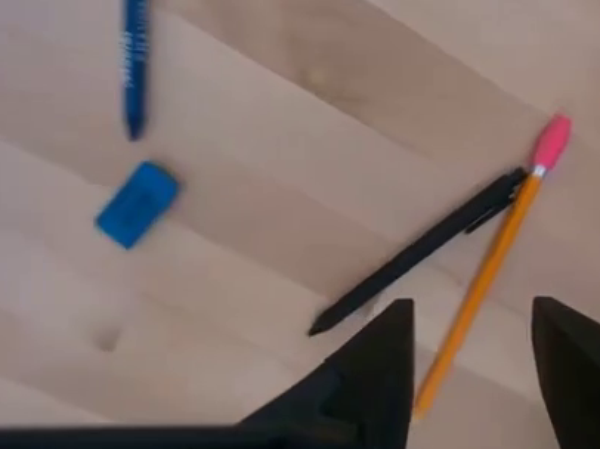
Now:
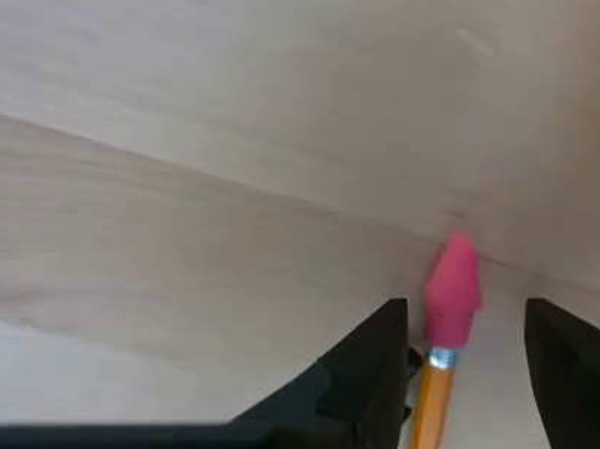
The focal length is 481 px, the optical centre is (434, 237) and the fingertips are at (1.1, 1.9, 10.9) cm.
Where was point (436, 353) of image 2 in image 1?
[538, 168]
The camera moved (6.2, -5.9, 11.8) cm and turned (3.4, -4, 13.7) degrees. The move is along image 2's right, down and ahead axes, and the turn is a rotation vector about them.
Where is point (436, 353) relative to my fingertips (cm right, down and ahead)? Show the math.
Same point in image 1: (538, 168)
Lens distortion: small
With the camera's turn undone = (538, 168) rotated by (-3.4, 4, -13.7) degrees = (556, 169)
Parallax in y = 169 - 353 = -184 px
Pixels from centre = 169 - 237 = -68 px
Depth = (focal length * move down - pixels from centre * move ahead) / parallax = (481 * (-5.9) - (-68) * 11.8) / (-184) = (-2837.9 - (-802.4)) / (-184) = -2035.5 / (-184) = 11.1 cm
Right of the camera = (x - centre x) * depth / focal length = (436 - 434) * 11.1 / 481 = 0.0 cm
Down from the camera = (y - centre y) * depth / focal length = (353 - 237) * 11.1 / 481 = 2.7 cm
From the fingertips = (right, down, depth) - fingertips = (0.0, 2.7, 11.1) - (1.1, 1.9, 10.9) = (-1.1, 0.8, 0.2) cm
Between the fingers? yes
